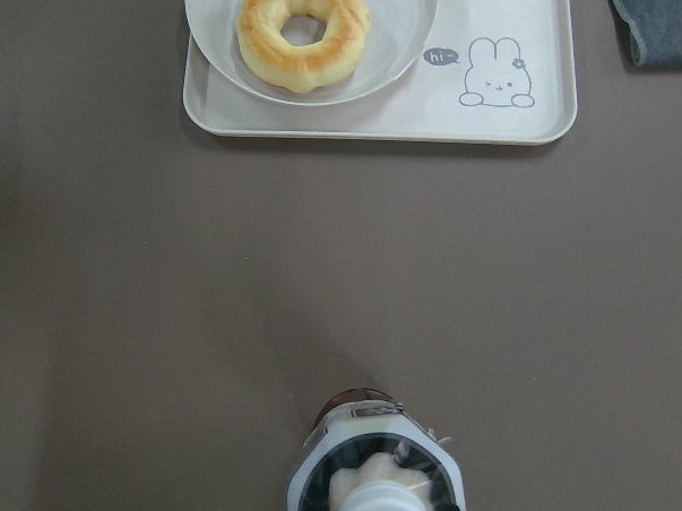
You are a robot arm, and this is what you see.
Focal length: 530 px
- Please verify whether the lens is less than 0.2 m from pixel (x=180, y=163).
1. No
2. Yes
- 1. No
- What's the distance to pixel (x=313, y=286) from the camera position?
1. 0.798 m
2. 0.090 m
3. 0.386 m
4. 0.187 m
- 3. 0.386 m
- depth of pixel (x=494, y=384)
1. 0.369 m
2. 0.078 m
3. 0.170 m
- 1. 0.369 m
